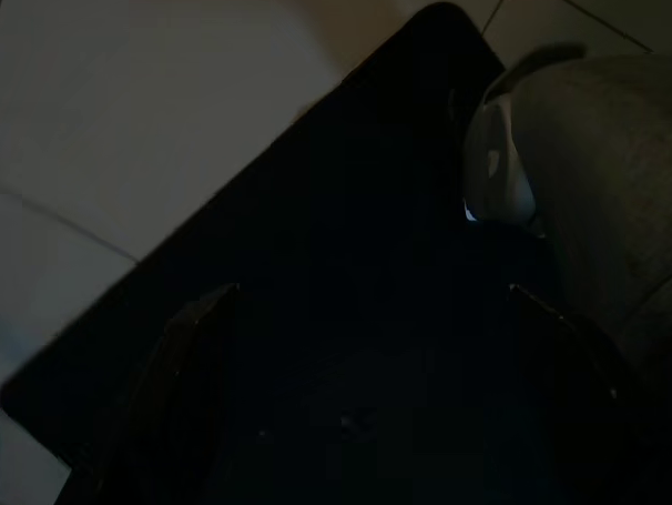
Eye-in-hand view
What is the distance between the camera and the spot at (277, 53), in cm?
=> ~52.8 cm
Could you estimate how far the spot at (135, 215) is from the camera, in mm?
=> ~593 mm
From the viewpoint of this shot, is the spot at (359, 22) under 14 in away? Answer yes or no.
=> No
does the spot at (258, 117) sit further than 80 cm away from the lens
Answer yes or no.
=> No
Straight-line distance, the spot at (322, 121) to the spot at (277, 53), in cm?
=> ~9.6 cm
